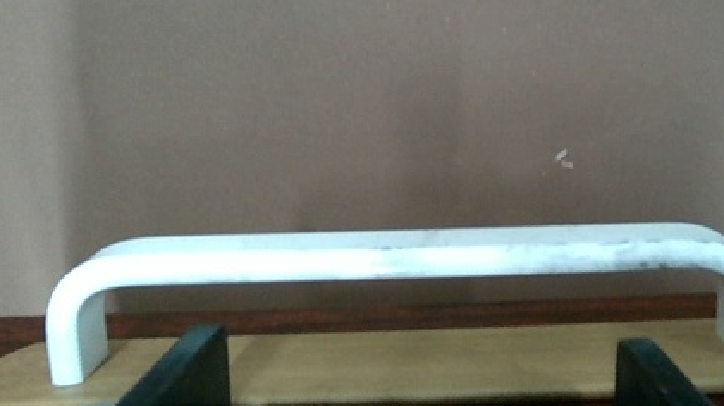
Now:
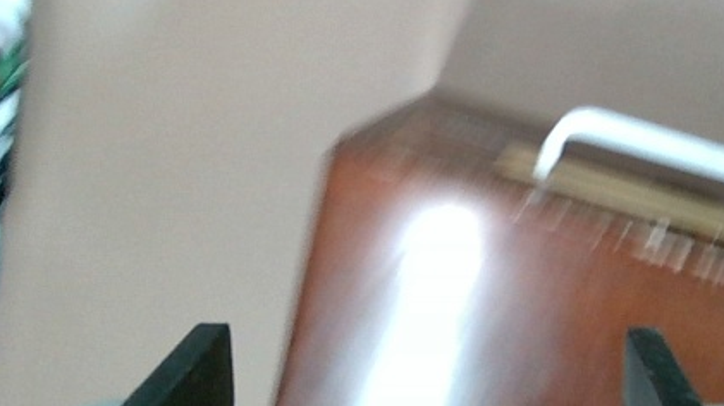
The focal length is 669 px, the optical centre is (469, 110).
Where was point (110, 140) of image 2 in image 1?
out of view
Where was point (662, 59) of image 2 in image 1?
[383, 205]
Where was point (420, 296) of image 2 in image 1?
out of view
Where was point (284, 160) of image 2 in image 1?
out of view
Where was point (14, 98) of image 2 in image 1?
out of view
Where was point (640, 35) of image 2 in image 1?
[338, 181]
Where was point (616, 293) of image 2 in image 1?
out of view
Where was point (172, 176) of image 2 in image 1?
out of view
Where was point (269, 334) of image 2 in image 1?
out of view
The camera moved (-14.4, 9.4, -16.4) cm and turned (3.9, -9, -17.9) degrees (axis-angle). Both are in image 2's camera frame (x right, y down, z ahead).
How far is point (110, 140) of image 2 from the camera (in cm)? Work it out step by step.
Same point in image 1: out of view, so can't triangulate
Depth: about 55.5 cm
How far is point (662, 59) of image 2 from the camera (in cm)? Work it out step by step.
Same point in image 1: (383, 205)
Lens distortion: small
Without the rotation = (383, 205) rotated by (-3.9, 9, 17.9) degrees = (454, 235)
Disparity in x = 454 - 662 = -208 px
Pixels from centre = 454 - 469 = -15 px
Depth = (focal length * move right - pixels from centre * move ahead) / disparity = (669 * (-14.4) - (-15) * (-16.4)) / (-208) = (-9633.6 - 246) / (-208) = -9879.6 / (-208) = 47.5 cm
